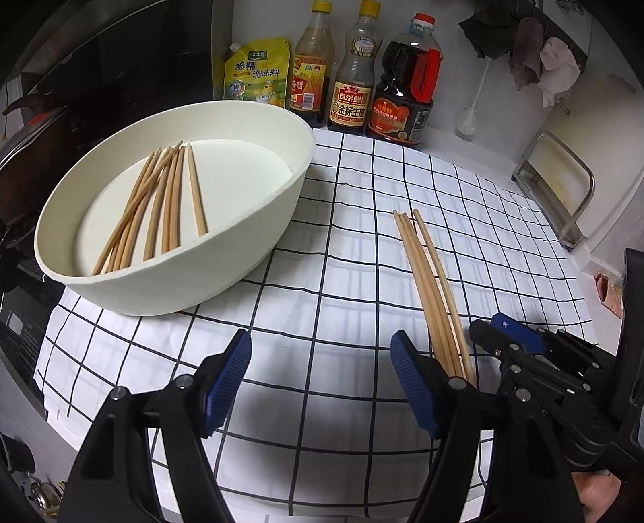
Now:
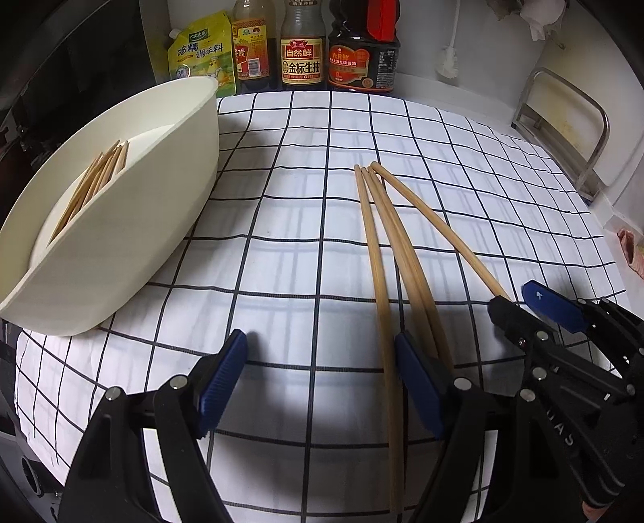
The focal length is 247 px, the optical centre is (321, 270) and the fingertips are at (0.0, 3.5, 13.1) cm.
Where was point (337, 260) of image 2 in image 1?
[389, 280]
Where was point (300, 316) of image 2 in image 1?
[367, 314]
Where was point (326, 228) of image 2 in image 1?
[380, 256]
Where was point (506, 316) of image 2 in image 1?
[484, 334]
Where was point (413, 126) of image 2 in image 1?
[435, 180]
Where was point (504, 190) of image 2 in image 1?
[498, 239]
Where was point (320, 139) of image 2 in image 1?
[366, 182]
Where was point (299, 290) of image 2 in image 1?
[365, 297]
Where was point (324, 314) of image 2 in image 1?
[383, 313]
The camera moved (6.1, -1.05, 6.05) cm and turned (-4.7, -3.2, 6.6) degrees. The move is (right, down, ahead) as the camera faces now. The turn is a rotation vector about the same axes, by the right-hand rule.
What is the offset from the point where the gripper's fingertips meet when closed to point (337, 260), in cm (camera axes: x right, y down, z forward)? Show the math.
In image 1: (389, 280)
Lens distortion: small
Corrected for the turn = (389, 280) rotated by (4.7, 3.2, -6.6) degrees = (404, 251)
Disparity in x = 404 - 337 = 67 px
Pixels from centre = 404 - 321 = 83 px
Depth = (focal length * move right - pixels from centre * move ahead) / disparity = (247 * 6.1 - 83 * 6.05) / 67 = (1506.7 - 502.15) / 67 = 1004.55 / 67 = 15.0 cm
Right of the camera = (x - centre x) * depth / focal length = (337 - 321) * 15.0 / 247 = 1.0 cm
Down from the camera = (y - centre y) * depth / focal length = (260 - 270) * 15.0 / 247 = -0.6 cm
From the fingertips = (right, down, depth) - fingertips = (1.0, -0.6, 15.0) - (0.0, 3.5, 13.1) = (1.0, -4.1, 1.9) cm
If I closed now, would that point be between the fingertips? no
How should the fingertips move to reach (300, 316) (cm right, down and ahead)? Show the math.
In image 1: (367, 314)
Lens distortion: small
Corrected for the turn = (367, 314) rotated by (4.7, 3.2, -6.6) degrees = (384, 287)
Disparity in x = 384 - 300 = 84 px
Pixels from centre = 384 - 321 = 63 px
Depth = (focal length * move right - pixels from centre * move ahead) / disparity = (247 * 6.1 - 63 * 6.05) / 84 = (1506.7 - 381.15) / 84 = 1125.55 / 84 = 13.4 cm
Right of the camera = (x - centre x) * depth / focal length = (300 - 321) * 13.4 / 247 = -1.1 cm
Down from the camera = (y - centre y) * depth / focal length = (316 - 270) * 13.4 / 247 = 2.5 cm
From the fingertips = (right, down, depth) - fingertips = (-1.1, 2.5, 13.4) - (0.0, 3.5, 13.1) = (-1.1, -1.0, 0.3) cm
If I closed now, would that point be between the fingertips? maybe
